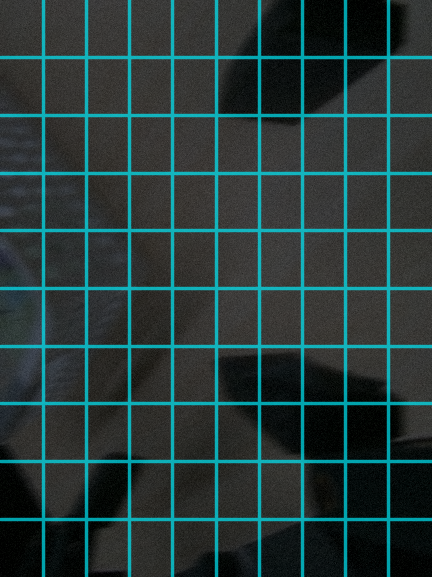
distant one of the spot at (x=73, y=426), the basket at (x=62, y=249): The spot at (x=73, y=426)
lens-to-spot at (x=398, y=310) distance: 6.8 in
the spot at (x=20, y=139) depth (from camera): 9.8 in
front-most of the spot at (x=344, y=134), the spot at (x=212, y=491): The spot at (x=344, y=134)
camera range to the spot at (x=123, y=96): 9.0 in
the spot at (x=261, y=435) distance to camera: 9.3 in
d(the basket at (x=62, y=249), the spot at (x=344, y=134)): 6.1 in
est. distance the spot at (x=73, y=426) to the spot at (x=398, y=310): 12.2 in
